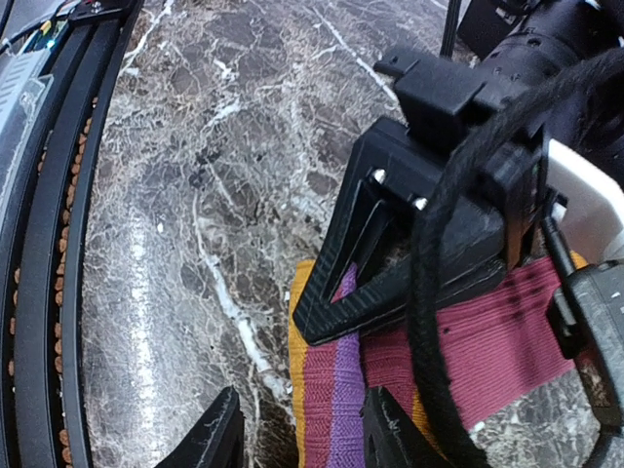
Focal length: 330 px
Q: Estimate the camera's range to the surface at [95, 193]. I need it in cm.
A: That's 15.8cm.
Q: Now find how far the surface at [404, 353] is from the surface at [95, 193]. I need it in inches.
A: approx 6.9in
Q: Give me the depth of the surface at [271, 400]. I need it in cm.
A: About 12.6cm from the camera.
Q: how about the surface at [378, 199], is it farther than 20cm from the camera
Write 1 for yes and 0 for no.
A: 0
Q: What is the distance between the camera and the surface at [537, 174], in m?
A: Around 0.081m.
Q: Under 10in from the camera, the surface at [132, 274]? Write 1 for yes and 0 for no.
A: 1
